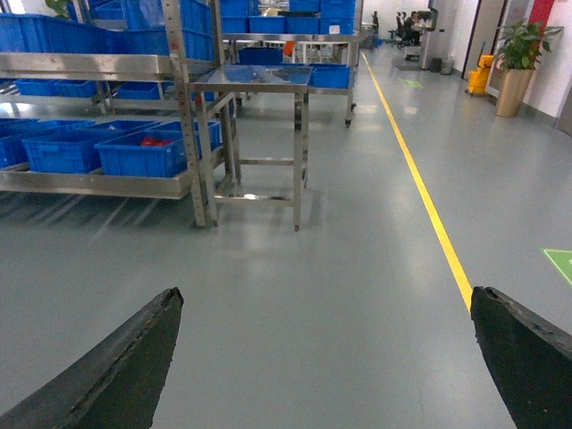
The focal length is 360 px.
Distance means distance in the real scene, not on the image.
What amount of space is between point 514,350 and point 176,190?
1.794m

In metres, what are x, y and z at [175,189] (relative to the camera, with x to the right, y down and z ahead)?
(-0.566, -0.155, 1.760)

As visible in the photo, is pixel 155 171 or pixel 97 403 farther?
pixel 155 171

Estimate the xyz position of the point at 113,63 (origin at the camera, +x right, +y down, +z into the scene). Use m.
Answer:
(-0.732, -0.648, 1.472)

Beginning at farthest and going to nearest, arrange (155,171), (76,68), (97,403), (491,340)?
1. (155,171)
2. (76,68)
3. (491,340)
4. (97,403)

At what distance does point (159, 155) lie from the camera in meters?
1.690

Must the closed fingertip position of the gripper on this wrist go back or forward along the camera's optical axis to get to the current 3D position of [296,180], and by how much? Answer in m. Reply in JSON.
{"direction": "forward", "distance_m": 1.748}

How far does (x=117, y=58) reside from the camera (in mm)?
1461

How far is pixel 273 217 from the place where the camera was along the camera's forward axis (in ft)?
7.071

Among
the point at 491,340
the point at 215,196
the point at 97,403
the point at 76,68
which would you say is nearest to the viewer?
the point at 97,403

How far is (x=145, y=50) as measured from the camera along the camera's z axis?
1.902 meters

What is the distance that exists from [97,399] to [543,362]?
8.9cm

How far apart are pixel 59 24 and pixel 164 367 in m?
1.993

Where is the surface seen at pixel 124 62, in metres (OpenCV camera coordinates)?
(-0.681, -0.653, 1.465)

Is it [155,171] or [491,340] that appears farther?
[155,171]

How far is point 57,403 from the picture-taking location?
62mm

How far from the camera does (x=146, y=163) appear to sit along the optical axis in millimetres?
1721

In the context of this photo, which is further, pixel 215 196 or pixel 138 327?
pixel 215 196

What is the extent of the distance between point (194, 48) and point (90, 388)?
2.184 metres

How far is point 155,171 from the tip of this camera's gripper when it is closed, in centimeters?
178.2

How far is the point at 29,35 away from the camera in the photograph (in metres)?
1.526

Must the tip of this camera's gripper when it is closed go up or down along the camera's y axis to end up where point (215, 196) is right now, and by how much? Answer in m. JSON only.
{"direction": "up", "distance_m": 0.161}

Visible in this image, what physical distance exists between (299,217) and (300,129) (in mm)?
500

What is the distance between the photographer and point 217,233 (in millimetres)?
2000

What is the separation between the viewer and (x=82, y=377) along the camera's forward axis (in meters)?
0.067

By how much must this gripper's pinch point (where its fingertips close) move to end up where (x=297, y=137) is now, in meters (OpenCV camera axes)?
(0.018, -0.424, 1.611)

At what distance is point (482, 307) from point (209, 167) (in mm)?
1863
